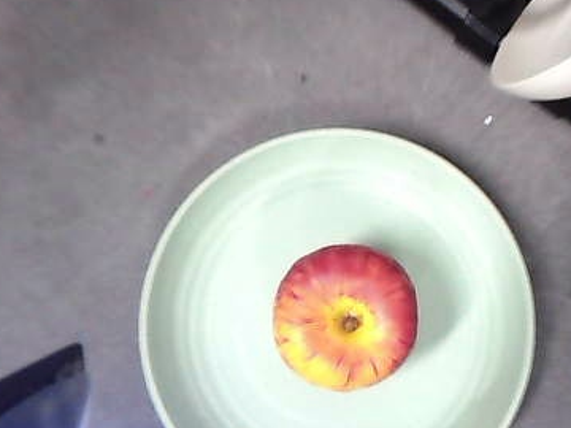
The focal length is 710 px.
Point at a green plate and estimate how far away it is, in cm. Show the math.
Position in the image: (222, 374)
Edge pixels: (138, 328), (535, 328)
Apparent size = 535 − 138 = 397 px
True size ≈ 20.2 cm
Depth = focal length × true size / apparent size = 710 × 20.2 / 397 = 36.1 cm
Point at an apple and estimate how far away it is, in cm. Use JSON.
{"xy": [346, 316], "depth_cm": 32.6}
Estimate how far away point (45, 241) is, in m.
0.402
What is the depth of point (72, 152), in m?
0.411
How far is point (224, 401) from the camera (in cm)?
37.5
